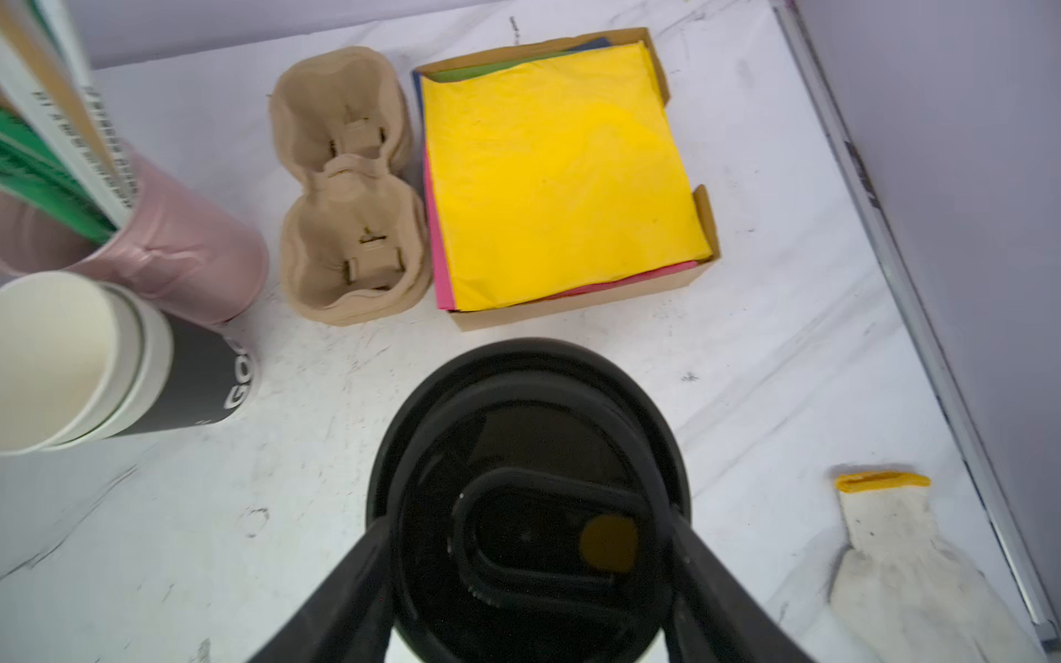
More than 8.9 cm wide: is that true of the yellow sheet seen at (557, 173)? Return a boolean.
true
